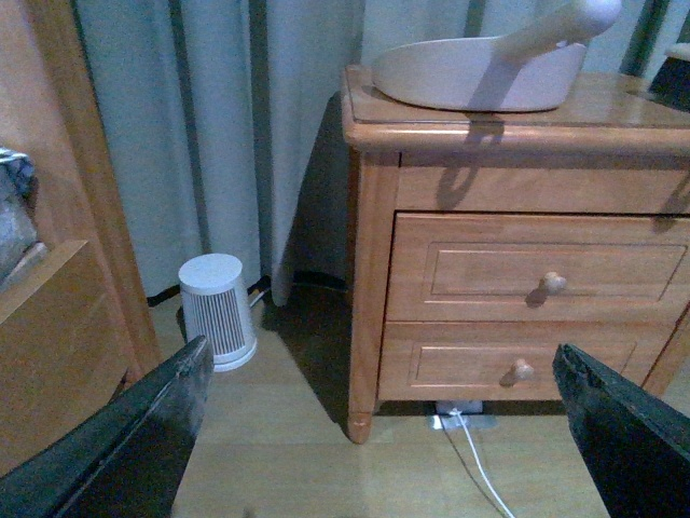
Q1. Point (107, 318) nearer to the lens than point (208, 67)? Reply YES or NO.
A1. YES.

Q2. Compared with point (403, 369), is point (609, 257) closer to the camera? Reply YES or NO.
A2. YES.

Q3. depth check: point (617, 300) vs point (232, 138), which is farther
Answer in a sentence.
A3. Of point (617, 300) and point (232, 138), the one with the larger depth is point (232, 138).

